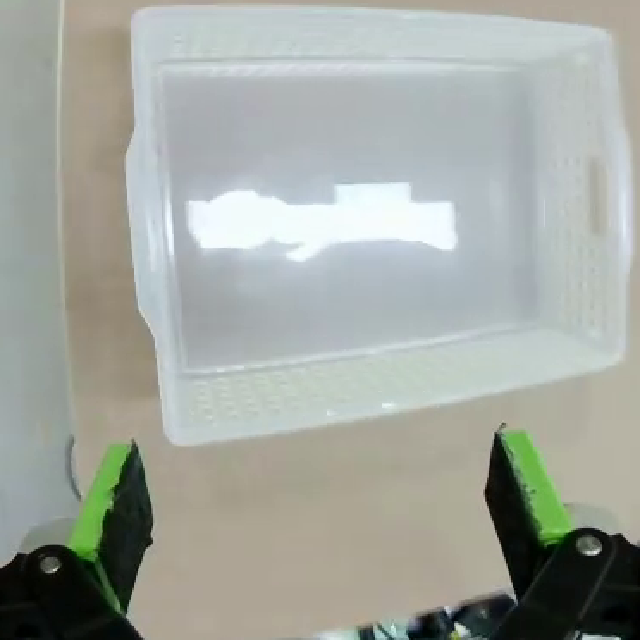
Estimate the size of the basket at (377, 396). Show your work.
Physical size ≈ 21.2 cm
Edge pixels: (380, 9), (380, 415)
Apparent size = 415 - 9 = 406 px
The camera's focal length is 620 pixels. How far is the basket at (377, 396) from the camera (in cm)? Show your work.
Distance = focal length * physical size / apparent size = 620 * 21.2 / 406 = 32.4 cm
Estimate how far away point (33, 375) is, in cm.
107.3
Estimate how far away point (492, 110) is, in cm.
40.4
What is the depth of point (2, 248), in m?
1.031
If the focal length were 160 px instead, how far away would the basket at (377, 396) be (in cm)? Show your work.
Distance = focal length * physical size / apparent size = 160 * 21.2 / 406 = 8.4 cm
